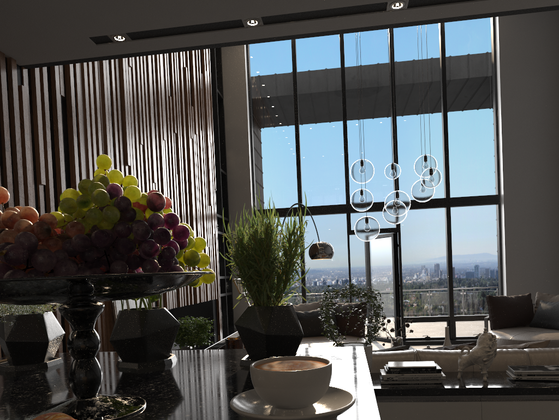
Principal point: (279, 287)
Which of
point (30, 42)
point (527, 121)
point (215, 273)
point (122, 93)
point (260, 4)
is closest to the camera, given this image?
point (260, 4)

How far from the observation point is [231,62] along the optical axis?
8.53 metres

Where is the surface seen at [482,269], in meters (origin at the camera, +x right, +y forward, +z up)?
(3.53, 8.32, 0.32)

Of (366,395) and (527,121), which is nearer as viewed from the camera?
(366,395)

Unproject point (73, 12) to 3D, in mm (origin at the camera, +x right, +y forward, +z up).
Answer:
(-1002, 2330, 1341)

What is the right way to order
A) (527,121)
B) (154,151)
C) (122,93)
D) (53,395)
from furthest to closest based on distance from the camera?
(527,121)
(154,151)
(122,93)
(53,395)

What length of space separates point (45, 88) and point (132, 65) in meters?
1.57

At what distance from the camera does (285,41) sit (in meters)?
8.65

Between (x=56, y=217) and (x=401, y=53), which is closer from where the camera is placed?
(x=56, y=217)

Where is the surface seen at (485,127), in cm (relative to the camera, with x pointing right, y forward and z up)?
(354, 824, 277)

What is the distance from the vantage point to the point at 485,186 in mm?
8266

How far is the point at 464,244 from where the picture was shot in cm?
835

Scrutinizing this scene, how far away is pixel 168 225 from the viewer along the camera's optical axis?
623 mm

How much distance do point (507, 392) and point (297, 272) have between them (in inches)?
77.8

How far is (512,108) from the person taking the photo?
26.0ft

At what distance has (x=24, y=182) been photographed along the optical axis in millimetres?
2867

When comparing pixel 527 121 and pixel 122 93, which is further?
pixel 527 121

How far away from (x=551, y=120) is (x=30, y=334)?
351 inches

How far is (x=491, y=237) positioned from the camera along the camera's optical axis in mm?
8280

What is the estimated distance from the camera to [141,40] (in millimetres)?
2631

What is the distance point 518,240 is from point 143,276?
855 centimetres

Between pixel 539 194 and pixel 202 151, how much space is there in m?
5.53

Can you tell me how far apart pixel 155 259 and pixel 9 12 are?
7.79 feet
